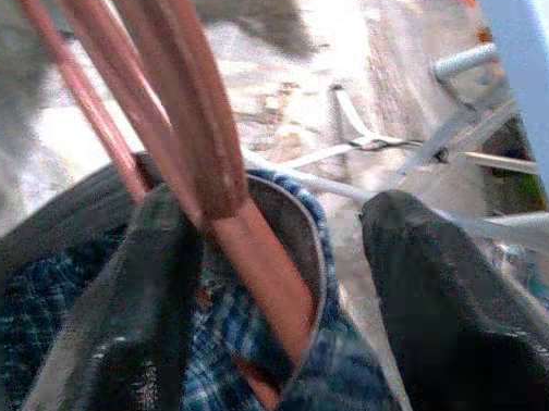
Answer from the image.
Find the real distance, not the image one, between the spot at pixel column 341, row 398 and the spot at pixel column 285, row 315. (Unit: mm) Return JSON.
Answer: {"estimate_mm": 16}
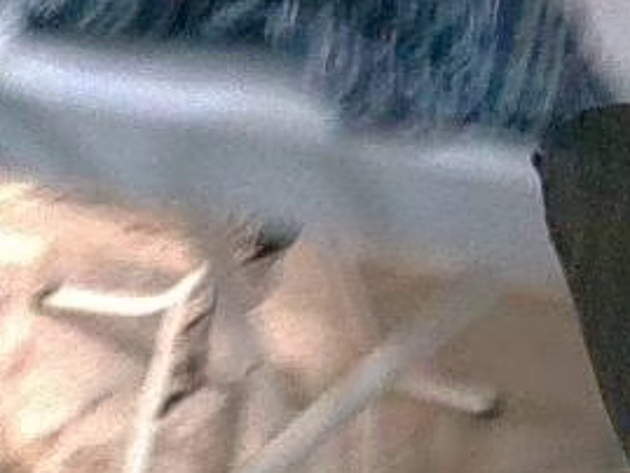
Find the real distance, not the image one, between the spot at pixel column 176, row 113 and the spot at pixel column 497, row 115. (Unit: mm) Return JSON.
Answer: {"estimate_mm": 100}
